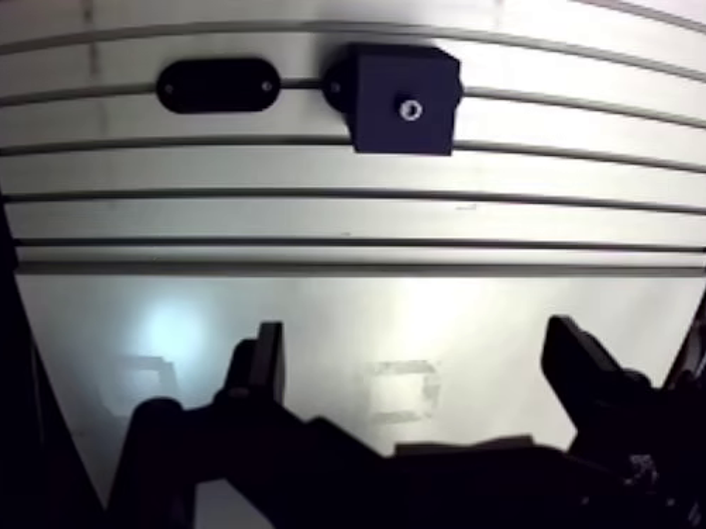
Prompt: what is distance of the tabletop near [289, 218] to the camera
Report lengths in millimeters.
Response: I'd estimate 497 mm.

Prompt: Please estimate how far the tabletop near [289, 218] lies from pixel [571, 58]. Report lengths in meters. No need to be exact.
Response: roughly 0.30 m

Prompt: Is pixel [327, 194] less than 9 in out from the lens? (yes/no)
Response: no

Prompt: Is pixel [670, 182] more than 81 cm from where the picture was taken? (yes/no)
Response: no

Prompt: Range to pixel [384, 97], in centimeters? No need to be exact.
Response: 38 cm.

